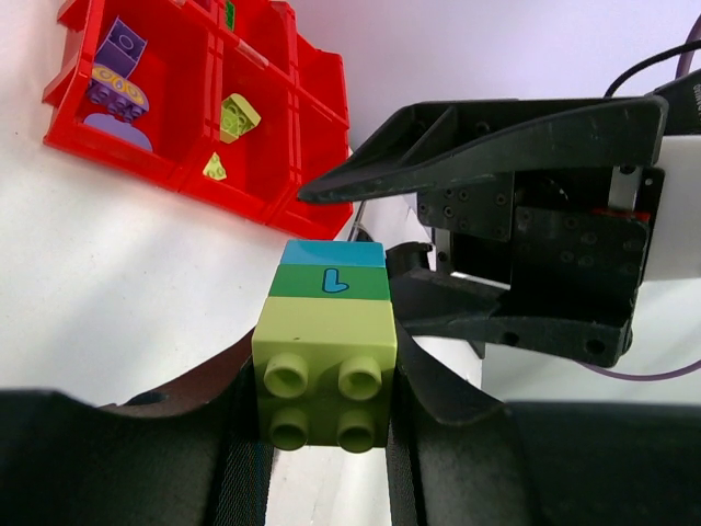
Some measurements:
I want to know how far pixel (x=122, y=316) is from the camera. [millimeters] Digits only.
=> 387
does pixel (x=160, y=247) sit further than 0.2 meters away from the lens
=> yes
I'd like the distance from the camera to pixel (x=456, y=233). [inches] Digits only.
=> 8.6
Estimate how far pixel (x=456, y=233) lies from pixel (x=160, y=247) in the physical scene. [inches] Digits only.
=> 12.8
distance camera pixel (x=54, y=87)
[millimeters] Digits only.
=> 354
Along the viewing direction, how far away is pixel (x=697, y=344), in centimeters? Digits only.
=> 117.1
